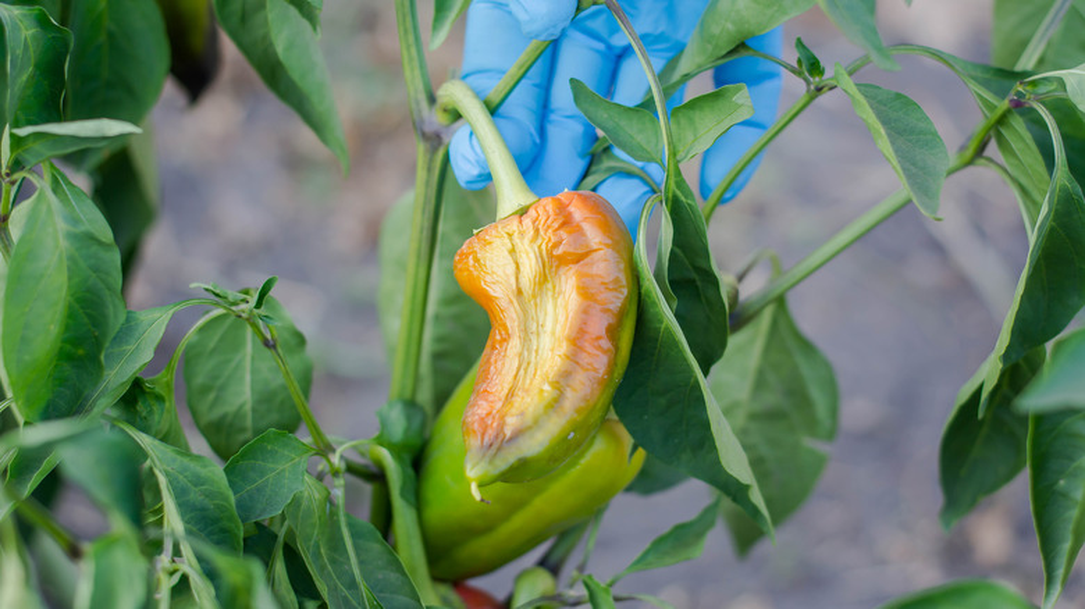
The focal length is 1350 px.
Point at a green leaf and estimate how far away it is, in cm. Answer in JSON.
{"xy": [680, 401], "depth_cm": 44.5}
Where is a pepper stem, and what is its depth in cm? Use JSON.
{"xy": [490, 145], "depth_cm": 47.5}
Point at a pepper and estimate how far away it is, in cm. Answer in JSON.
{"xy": [545, 334], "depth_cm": 43.8}
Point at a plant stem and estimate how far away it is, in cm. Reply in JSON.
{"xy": [858, 228], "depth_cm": 51.8}
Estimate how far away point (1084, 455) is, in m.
0.454
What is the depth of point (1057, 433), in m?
0.459
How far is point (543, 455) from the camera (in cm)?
43.4
